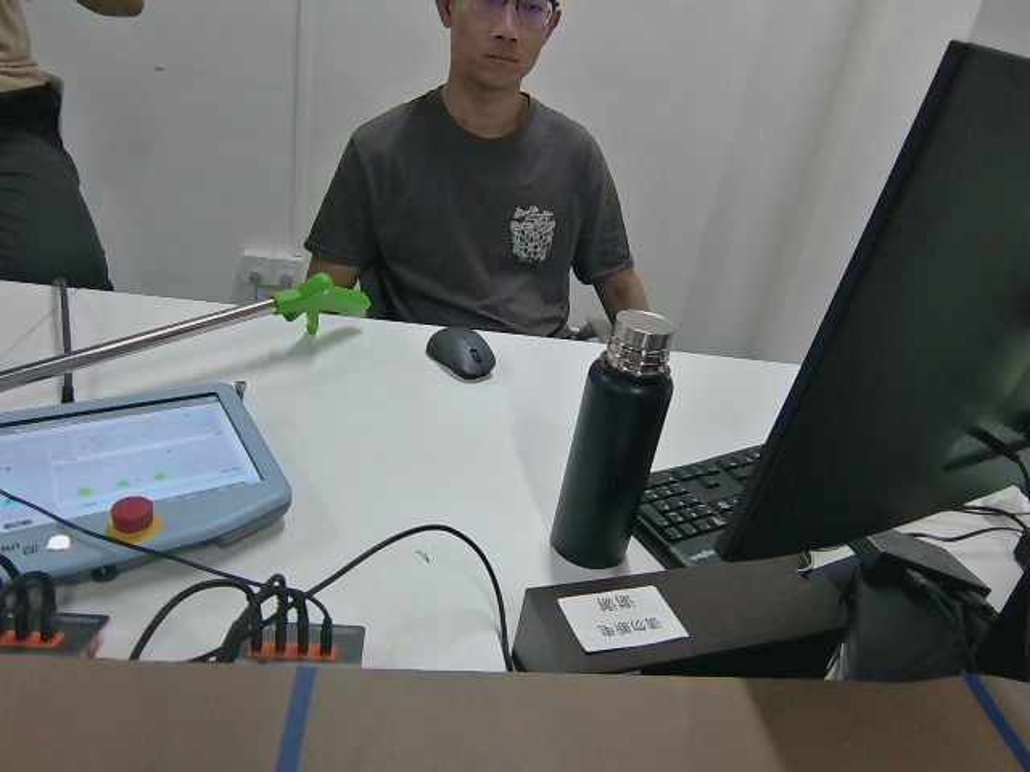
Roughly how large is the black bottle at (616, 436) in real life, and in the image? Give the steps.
Physical size: about 23.0 cm
Opposite edges: (584, 566), (647, 312)
Apparent size = sqrt((647 - 584)^2 + (566 - 312)^2) = 262 px
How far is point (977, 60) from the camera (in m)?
0.33
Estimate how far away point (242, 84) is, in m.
1.97
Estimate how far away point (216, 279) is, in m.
2.21
